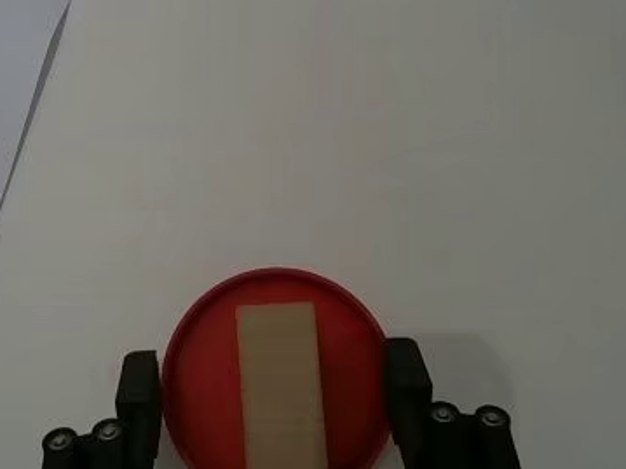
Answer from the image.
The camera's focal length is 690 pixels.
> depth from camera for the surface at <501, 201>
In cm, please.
I'd say 23.3cm.
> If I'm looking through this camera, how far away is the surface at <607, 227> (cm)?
The depth is 23.5cm.
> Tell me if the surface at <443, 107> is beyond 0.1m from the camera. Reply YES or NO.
YES
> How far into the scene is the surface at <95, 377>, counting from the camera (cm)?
Close to 21.0cm.
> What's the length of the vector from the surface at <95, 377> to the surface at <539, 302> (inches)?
It's about 5.6in.
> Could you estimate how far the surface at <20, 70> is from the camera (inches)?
Looks like 8.8in.
